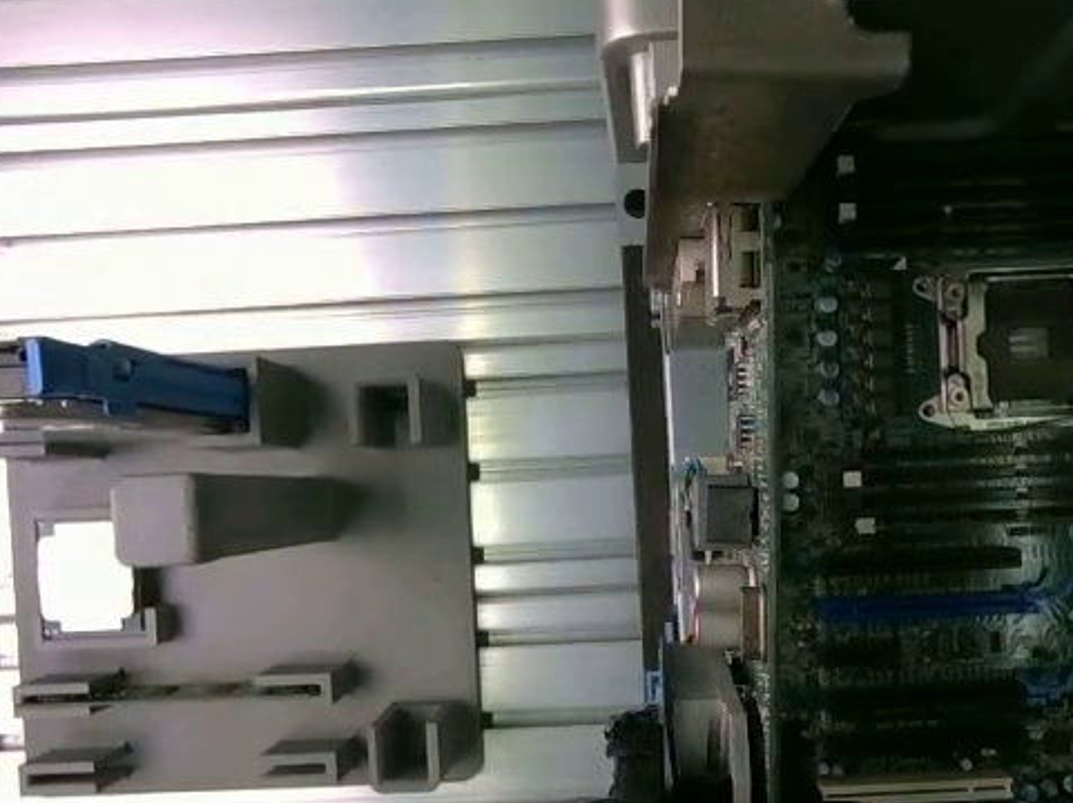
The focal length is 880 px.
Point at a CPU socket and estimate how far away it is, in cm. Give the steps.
Pixel: (1031, 331)
Edges: (1026, 261), (1032, 424)
Size in pixels = √((1032 - 1026)² + (424 - 261)²) = 163 px
True size ≈ 7.3 cm
Depth = focal length · true size / size in pixels = 880 · 7.3 / 163 = 39.4 cm
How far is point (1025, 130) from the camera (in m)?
0.38
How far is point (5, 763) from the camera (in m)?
0.43
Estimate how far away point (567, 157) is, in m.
0.41
